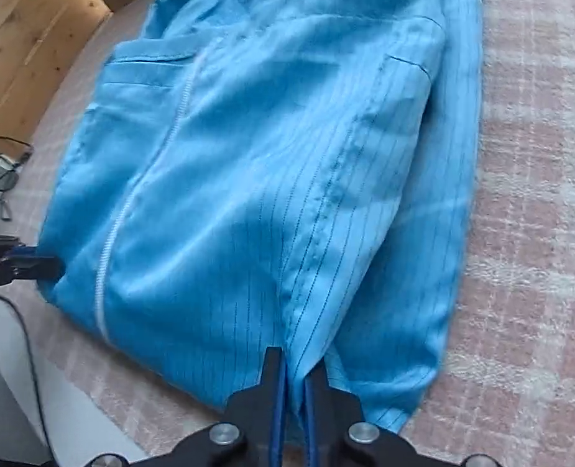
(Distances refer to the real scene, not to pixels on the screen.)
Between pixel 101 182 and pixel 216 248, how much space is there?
130mm

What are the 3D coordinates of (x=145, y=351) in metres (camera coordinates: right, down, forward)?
(-0.073, 0.059, 0.179)

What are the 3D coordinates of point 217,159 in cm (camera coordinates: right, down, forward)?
(-3.4, -3.7, 18.4)

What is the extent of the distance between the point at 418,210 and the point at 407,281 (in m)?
0.030

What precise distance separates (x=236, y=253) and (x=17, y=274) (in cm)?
19.8

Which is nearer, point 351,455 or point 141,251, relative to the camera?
point 351,455

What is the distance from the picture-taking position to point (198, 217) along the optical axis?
173mm

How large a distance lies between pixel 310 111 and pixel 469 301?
10.7cm

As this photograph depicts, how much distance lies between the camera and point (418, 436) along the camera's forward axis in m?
0.125

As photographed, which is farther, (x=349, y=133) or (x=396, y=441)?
(x=349, y=133)

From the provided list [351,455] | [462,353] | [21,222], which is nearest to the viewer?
[351,455]

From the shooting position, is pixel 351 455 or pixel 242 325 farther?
pixel 242 325

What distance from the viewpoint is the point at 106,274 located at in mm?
194

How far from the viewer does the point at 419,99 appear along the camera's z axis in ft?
0.497

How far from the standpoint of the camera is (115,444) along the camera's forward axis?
0.200 metres

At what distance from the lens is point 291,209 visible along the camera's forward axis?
0.133 m

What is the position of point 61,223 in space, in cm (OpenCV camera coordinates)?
(-16.1, -0.9, 24.0)

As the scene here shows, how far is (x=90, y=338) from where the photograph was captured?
25.6 centimetres

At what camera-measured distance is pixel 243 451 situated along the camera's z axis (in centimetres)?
7.0

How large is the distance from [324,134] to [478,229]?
0.076 metres

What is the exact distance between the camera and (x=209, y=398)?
0.155m

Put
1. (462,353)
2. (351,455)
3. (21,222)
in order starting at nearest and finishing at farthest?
(351,455), (462,353), (21,222)

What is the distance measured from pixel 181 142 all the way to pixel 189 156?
0.013 m
